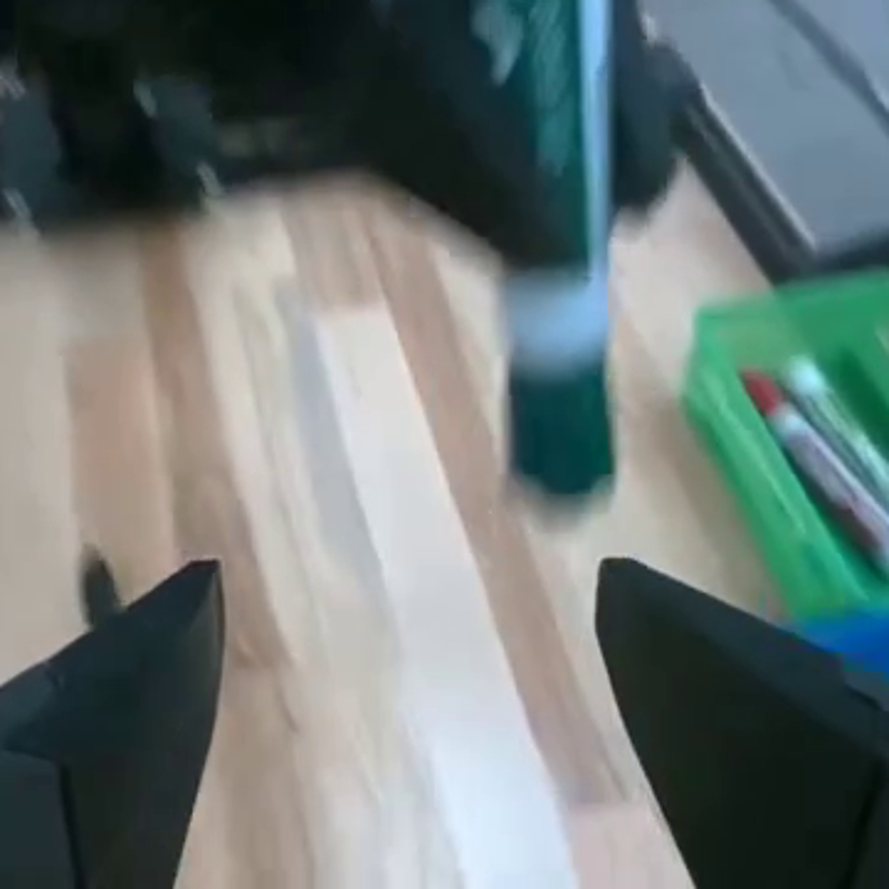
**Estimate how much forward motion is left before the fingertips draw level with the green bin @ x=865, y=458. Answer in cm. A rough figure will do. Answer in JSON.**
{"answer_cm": 26}

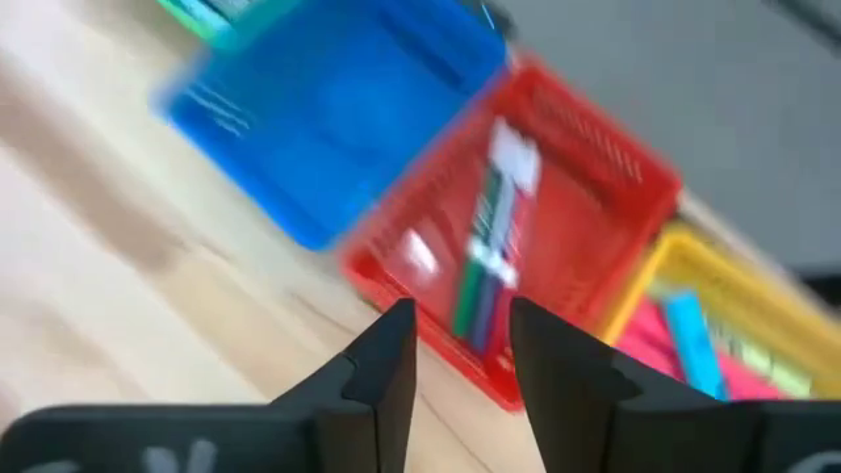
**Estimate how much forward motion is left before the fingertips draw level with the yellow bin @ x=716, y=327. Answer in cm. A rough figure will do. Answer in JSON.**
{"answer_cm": 12}

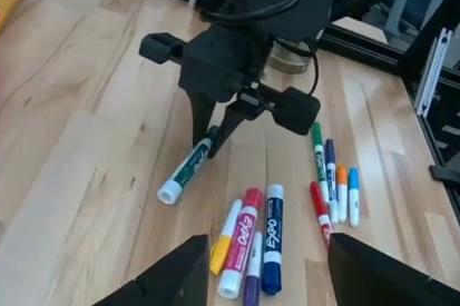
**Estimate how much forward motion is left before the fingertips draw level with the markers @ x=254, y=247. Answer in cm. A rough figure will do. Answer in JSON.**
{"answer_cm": 20}

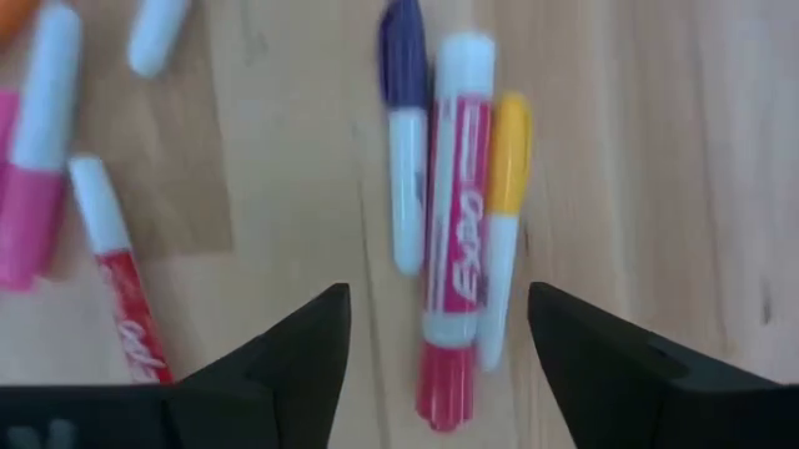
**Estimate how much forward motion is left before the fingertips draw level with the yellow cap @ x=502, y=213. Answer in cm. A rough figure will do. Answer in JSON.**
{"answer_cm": 2}

